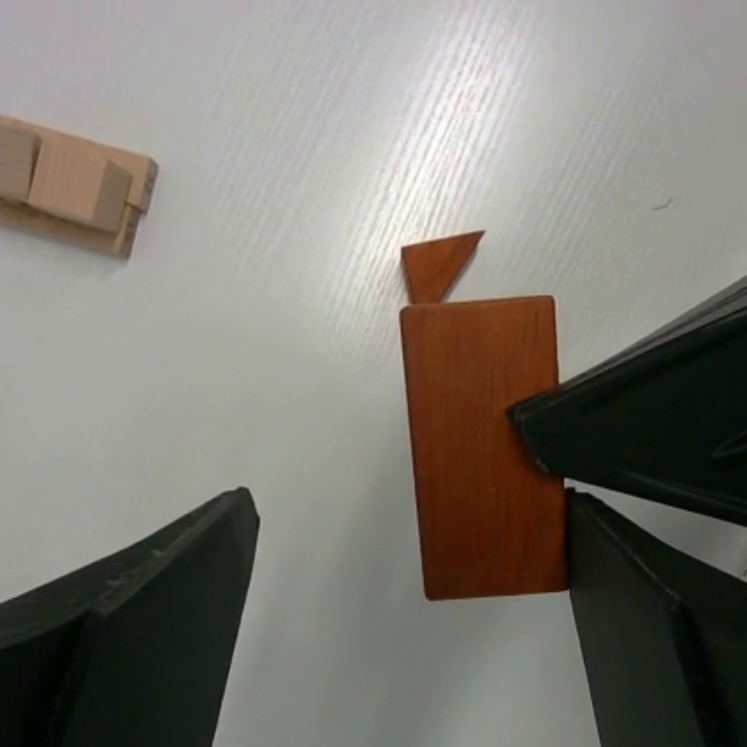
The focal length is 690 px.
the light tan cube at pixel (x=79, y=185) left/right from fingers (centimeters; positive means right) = -15
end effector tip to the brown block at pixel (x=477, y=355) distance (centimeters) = 4
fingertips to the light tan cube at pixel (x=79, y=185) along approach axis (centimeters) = 20
